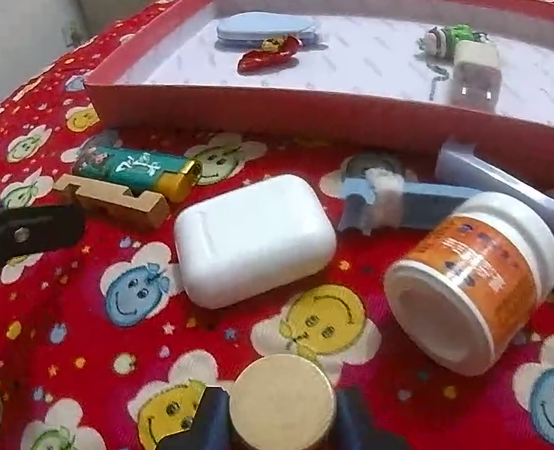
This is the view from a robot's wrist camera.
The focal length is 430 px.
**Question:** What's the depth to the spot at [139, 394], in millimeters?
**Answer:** approximately 130mm

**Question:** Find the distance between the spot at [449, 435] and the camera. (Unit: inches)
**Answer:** approximately 4.2in

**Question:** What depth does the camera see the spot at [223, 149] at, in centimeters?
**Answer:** approximately 20.7cm

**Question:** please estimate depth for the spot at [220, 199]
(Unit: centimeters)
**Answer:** approximately 15.6cm

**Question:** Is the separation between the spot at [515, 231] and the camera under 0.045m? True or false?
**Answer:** false

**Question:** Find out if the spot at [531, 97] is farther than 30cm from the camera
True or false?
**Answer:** false

